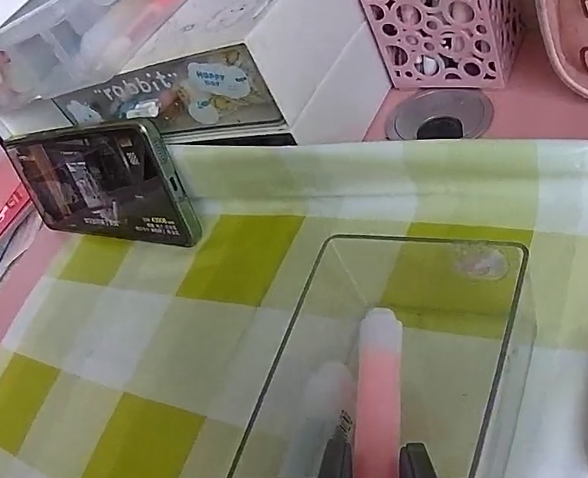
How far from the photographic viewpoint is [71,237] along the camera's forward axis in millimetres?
370

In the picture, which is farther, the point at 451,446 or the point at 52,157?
the point at 52,157

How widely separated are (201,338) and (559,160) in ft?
0.563

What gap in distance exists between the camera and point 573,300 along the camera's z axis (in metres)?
0.191

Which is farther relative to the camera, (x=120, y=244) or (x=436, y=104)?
(x=120, y=244)

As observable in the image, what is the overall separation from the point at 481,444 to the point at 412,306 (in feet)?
0.212

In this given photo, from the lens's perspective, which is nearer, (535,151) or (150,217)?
(535,151)

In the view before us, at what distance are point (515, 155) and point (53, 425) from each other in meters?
0.248

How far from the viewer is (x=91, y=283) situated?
12.79 inches

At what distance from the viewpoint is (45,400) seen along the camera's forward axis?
0.278 meters

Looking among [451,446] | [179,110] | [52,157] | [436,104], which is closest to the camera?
[451,446]

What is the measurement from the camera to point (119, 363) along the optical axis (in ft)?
0.886

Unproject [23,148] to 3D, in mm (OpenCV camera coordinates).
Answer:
(-175, -62, 340)

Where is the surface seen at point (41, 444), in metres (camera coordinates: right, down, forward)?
(-0.131, 0.098, 0.259)

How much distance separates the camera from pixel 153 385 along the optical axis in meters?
0.251

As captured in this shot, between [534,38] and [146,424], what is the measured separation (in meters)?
0.286

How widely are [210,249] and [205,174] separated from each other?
39mm

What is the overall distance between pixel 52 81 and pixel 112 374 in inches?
6.08

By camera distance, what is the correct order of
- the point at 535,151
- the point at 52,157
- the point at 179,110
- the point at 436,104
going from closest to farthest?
the point at 535,151
the point at 179,110
the point at 436,104
the point at 52,157

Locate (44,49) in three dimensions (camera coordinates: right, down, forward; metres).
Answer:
(-0.125, -0.097, 0.257)

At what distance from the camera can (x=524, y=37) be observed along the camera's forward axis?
300mm

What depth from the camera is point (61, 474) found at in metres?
0.240

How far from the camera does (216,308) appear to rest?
265 millimetres
